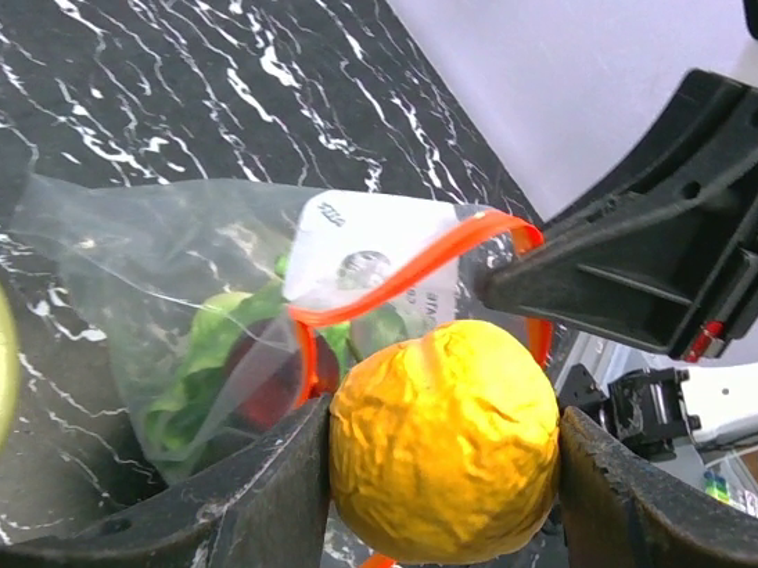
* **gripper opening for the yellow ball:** 5 cm
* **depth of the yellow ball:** 12 cm
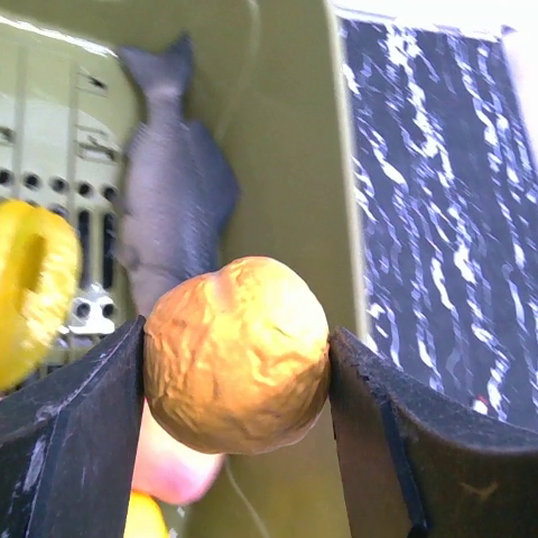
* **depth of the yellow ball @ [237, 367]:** 12 cm
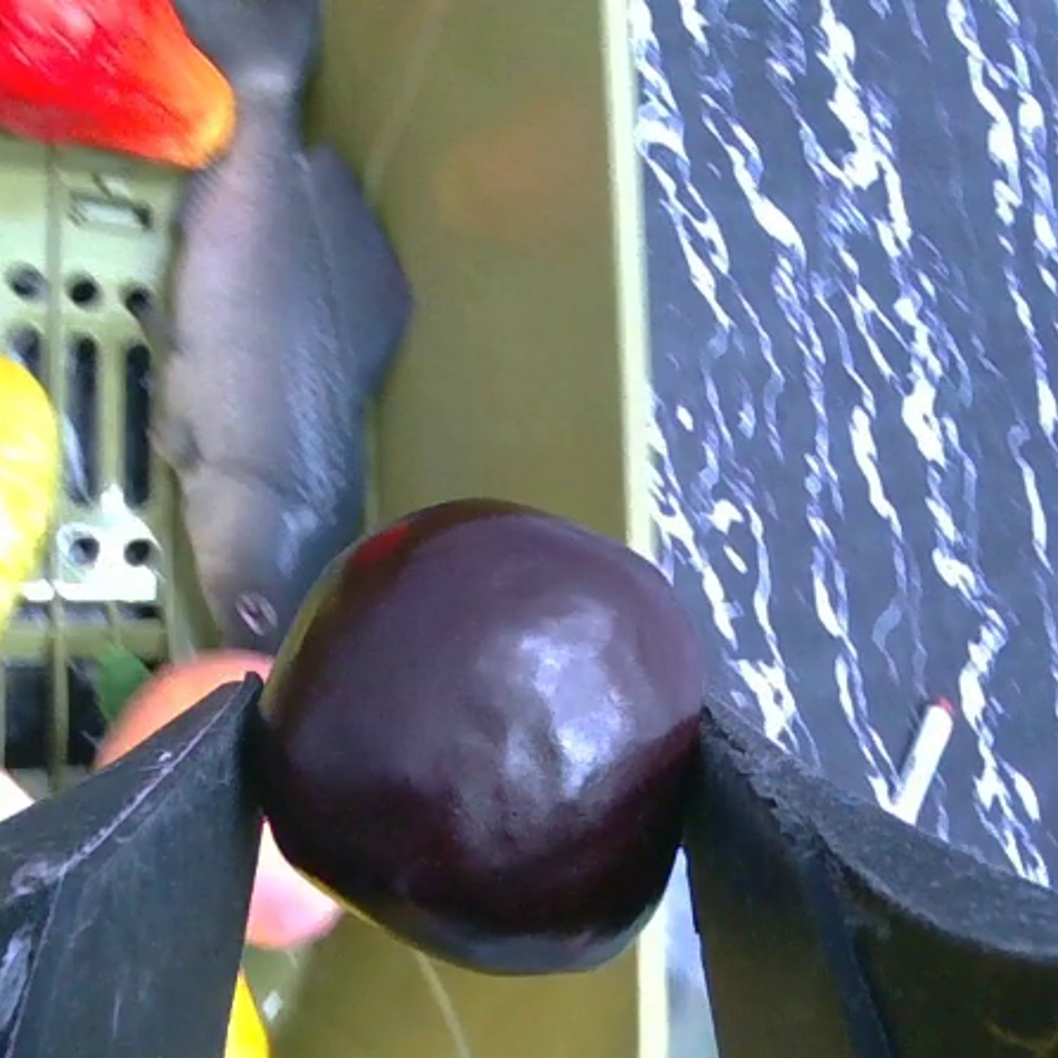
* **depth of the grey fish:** 29 cm
